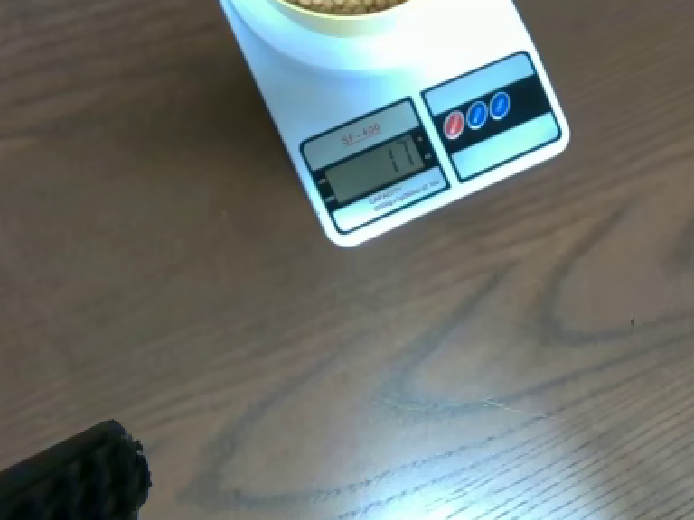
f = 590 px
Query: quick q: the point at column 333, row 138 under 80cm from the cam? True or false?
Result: True
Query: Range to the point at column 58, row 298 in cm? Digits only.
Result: 34.0
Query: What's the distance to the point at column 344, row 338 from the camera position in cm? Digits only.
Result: 33.2
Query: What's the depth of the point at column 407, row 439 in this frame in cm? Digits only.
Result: 32.5
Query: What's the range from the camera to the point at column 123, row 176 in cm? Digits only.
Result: 34.6
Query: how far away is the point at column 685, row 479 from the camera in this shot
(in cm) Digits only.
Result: 31.6
